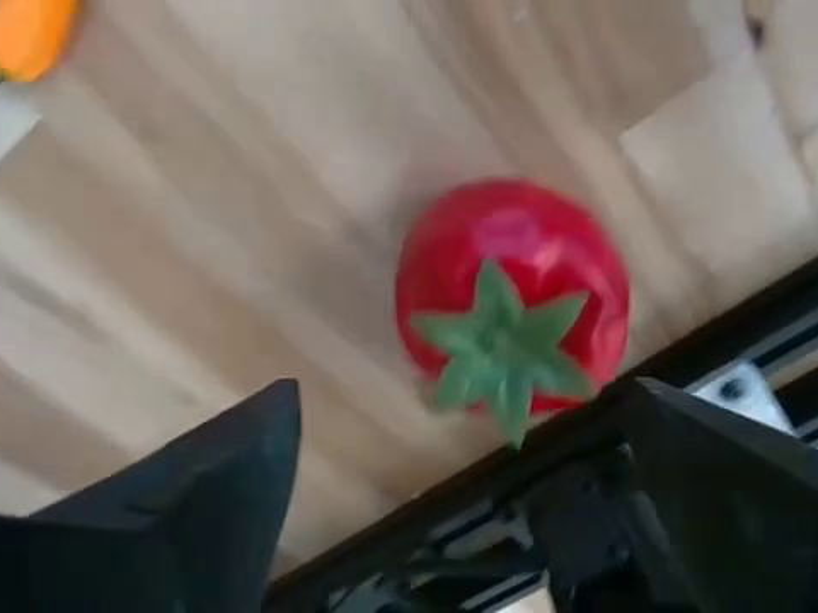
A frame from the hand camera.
Suppose the robot spins its wrist half a turn around the camera's viewing axis. Would the red tomato-like fruit at <512, 307> then appear left or right of the black frame rail at <786, 324>?
(1) right (2) left
Answer:
1
After img = np.flipud(img), which side of the red tomato-like fruit at <512, 307> is the black frame rail at <786, 324> on, left or right?
(1) right (2) left
Answer:
1
